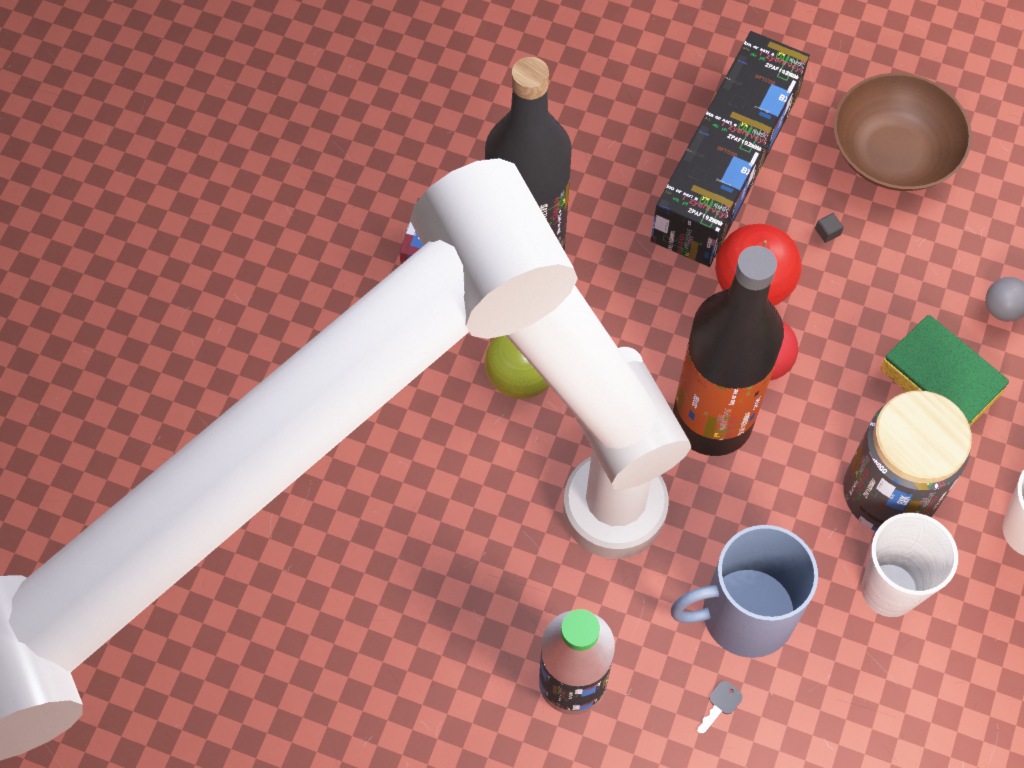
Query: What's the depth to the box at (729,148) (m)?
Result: 1.61
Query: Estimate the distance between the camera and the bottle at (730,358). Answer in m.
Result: 1.38
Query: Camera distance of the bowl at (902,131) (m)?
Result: 1.70
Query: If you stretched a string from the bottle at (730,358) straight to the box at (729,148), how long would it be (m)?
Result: 0.31
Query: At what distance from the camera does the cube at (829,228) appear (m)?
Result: 1.64
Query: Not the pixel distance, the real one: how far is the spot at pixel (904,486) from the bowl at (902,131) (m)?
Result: 0.45
